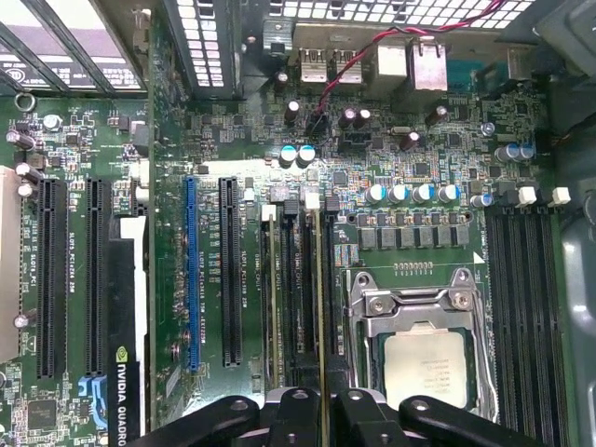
how far away is the socket at [287, 296] from the camera in this shot
No need to be exact. Answer in a sentence.
Answer:
From where the picture was taken, the socket at [287, 296] is about 18 centimeters away.
i need the depth for the surface at [302, 65]
No need to be exact. Answer in a sentence.
Answer:
The camera is separated from the surface at [302, 65] by 18 centimeters.
In this picture, how far from the camera is the surface at [80, 236]? No need to be exact. Answer in a sentence.
Answer:
In this image, the depth of the surface at [80, 236] is roughly 18 centimeters.
How distant is the surface at [318, 238] from the socket at [287, 296]? No need to be exact. Answer in a sentence.
Answer:
The socket at [287, 296] and the surface at [318, 238] sit about 3 centimeters from each other.
So which is further, the surface at [71, 286] or the surface at [121, 395]? Answer in a sentence.
Answer:
Of the surface at [71, 286] and the surface at [121, 395], the one farther from the camera is the surface at [71, 286].
Distance of the surface at [80, 236] relative to the surface at [586, 254]? No need to be exact. Answer in a sentence.
Answer:
Measured in 3D, the distance from the surface at [586, 254] to the surface at [80, 236] is 26 centimeters.
How long would a straight line from the surface at [71, 286] to the surface at [307, 104] be? No need to be exact. Reply in plain English.
Answer:
Straight-line distance, the surface at [71, 286] to the surface at [307, 104]: 15 centimeters.
